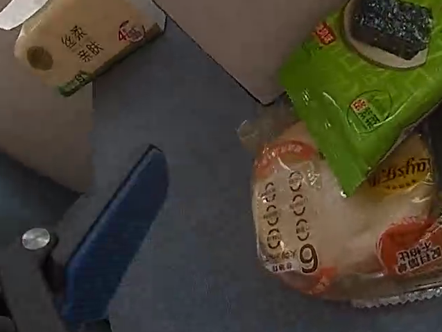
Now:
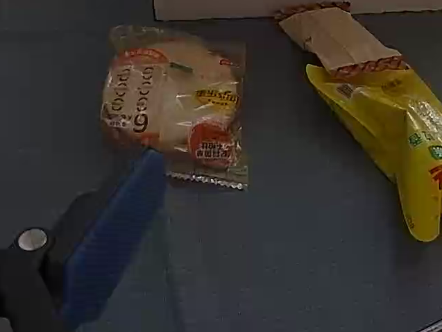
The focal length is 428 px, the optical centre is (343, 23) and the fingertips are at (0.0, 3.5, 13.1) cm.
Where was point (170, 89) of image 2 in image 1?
[330, 193]
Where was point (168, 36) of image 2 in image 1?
[293, 115]
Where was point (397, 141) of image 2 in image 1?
out of view
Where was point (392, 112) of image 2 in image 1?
out of view
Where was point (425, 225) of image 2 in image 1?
out of view
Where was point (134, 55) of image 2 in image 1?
[274, 157]
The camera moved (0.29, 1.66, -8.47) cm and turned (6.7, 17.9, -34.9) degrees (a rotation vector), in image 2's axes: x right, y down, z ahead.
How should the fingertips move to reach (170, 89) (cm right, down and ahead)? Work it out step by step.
In image 1: (330, 193)
Lens distortion: large, but it has little effect on this depth
Without the rotation = (330, 193) rotated by (-6.7, -17.9, 34.9) degrees = (63, 184)
Disparity in x = 63 − 170 = -107 px
Pixels from centre = 63 − 343 = -280 px
Depth = (focal length × move right − pixels from centre × move ahead) ÷ disparity = (428 × 0.29 − (-280) × (-8.47)) ÷ (-107) = (124.12 − 2371.6) ÷ (-107) = -2247.48 ÷ (-107) = 21.0 cm
Right of the camera ≈ -9.1 cm
Down from the camera ≈ 3.4 cm
Offset = (right, down, depth) − fingertips = (-9.1, 3.4, 21.0) − (0.0, 3.5, 13.1) = (-9.1, -0.1, 7.9) cm
Between the fingers? no
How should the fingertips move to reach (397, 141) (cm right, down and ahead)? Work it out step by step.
In image 1: out of view, so can't triangulate
Estimated depth ≈ 21.0 cm
Right of the camera = (x − centre x) × depth ÷ focal length = (397 − 343) × 21.0 ÷ 428 = 2.6 cm
Down from the camera = (y − centre y) × depth ÷ focal length = (141 − 23) × 21.0 ÷ 428 = 5.8 cm
Offset = (right, down, depth) − fingertips = (2.6, 5.8, 21.0) − (0.0, 3.5, 13.1) = (2.6, 2.3, 7.9) cm
Between the fingers? no
